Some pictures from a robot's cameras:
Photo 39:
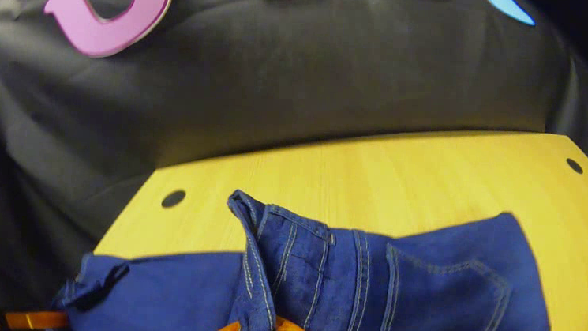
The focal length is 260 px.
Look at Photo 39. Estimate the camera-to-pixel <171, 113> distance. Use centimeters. 51.9 cm
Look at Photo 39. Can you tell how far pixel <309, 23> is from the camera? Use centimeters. 40.5 cm
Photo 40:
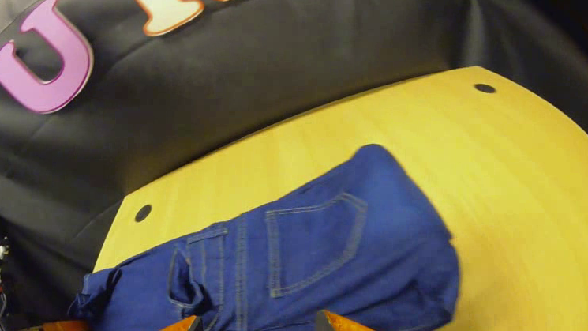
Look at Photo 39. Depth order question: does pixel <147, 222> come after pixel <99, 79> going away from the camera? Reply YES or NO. NO
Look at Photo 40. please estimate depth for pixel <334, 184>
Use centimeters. 34.6 cm
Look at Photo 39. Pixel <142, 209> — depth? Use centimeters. 39.8 cm
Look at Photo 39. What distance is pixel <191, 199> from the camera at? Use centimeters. 39.0 cm
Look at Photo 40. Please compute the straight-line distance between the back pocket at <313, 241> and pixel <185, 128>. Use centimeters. 45.3 cm
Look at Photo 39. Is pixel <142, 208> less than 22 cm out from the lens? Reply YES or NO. NO
